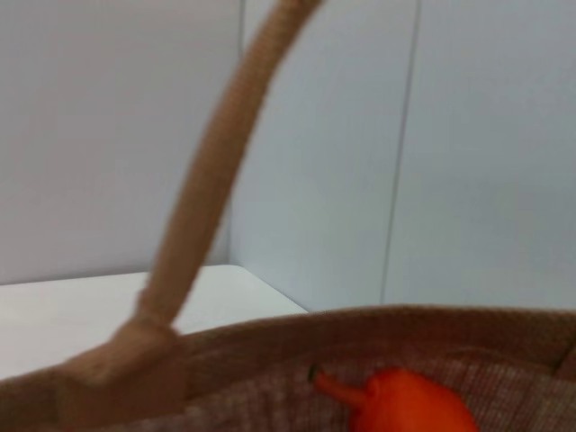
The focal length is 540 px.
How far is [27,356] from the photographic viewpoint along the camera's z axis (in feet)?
1.757

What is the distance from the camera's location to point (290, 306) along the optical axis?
0.715 meters

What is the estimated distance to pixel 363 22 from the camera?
56.5cm

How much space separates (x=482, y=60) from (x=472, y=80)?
0.058 ft

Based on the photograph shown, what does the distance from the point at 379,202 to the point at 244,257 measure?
0.366 meters

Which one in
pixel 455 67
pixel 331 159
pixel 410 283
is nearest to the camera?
pixel 455 67

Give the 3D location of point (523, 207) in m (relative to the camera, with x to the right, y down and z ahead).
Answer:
(0.169, -0.007, 0.406)

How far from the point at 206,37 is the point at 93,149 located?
0.226m

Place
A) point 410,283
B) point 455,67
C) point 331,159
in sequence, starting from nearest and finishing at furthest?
point 455,67 → point 410,283 → point 331,159

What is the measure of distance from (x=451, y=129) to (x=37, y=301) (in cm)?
52.4

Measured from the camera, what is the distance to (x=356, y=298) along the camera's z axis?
1.994 feet

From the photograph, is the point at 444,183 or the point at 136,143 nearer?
the point at 444,183

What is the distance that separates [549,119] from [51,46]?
57.5cm

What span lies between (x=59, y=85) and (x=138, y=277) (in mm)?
277

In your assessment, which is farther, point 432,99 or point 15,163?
point 15,163

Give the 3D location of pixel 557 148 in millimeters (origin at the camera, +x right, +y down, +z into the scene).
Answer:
(181, -48, 379)

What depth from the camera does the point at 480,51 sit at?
17.11 inches

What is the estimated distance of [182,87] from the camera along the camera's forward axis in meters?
0.781

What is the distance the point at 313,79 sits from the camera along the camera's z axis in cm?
65.7

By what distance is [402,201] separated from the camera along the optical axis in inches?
20.89

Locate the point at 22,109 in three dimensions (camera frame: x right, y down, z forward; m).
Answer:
(-0.331, -0.132, 0.670)

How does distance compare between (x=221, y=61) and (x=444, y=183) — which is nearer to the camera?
(x=444, y=183)

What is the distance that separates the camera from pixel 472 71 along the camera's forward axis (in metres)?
0.444
